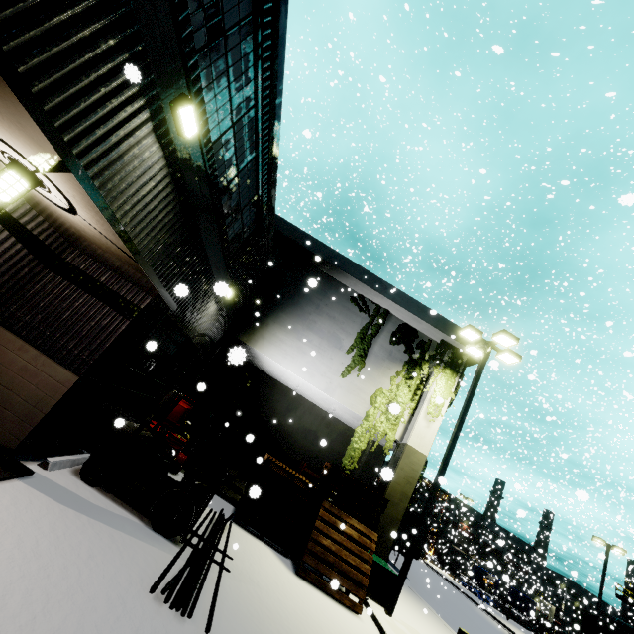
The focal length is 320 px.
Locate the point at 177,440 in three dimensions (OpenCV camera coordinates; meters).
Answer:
(-4.15, 3.68, 9.45)

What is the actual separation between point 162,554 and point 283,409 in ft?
37.9

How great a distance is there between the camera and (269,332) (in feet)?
45.9

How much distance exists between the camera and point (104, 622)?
3410 millimetres

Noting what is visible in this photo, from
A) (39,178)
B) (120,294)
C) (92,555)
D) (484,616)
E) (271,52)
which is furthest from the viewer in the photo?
(484,616)

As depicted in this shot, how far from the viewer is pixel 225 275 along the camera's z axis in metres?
9.24

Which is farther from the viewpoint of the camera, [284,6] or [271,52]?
[271,52]

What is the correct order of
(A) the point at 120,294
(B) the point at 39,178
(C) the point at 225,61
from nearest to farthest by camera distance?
(B) the point at 39,178 → (C) the point at 225,61 → (A) the point at 120,294

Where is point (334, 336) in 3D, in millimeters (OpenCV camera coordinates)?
(789, 879, 14430)

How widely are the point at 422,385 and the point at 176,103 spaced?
13.4 meters

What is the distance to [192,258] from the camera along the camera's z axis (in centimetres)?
695

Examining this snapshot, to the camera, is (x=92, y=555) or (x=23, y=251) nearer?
(x=92, y=555)

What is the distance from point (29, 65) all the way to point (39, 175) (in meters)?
1.30

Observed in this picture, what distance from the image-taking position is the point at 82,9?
9.09ft

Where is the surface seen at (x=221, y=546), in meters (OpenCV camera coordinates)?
(-2.14, 5.13, 7.10)

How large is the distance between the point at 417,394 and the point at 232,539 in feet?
30.4

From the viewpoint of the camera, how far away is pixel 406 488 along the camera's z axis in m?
12.3

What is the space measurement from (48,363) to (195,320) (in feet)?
12.3

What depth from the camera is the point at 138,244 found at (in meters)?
5.11

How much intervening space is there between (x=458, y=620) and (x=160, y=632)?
2061 cm

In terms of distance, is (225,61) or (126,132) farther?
(225,61)

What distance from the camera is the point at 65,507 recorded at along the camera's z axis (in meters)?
4.91

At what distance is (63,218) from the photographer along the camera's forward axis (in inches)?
186
